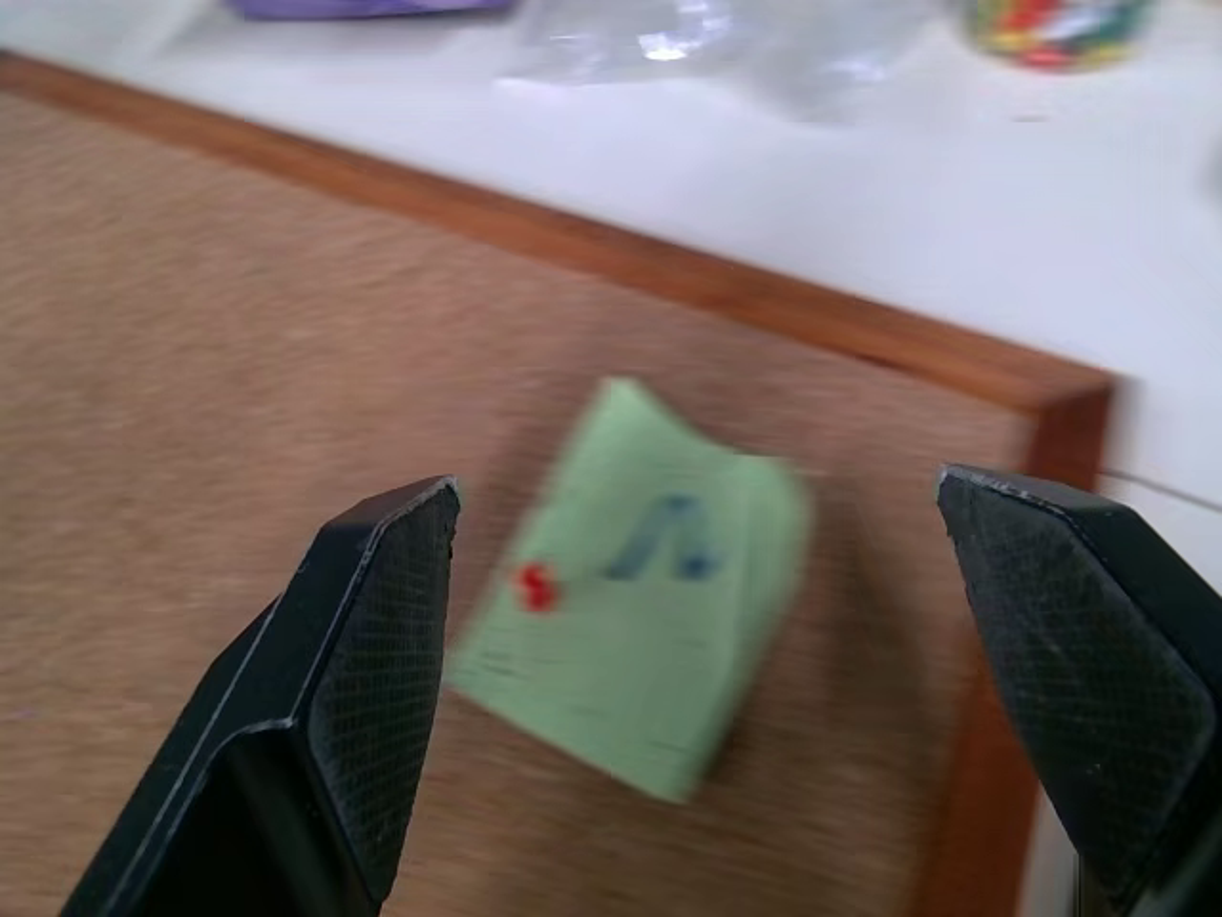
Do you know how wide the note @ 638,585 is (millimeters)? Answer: 56 mm or so.
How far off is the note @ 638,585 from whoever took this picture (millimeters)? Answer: I'd estimate 149 mm.
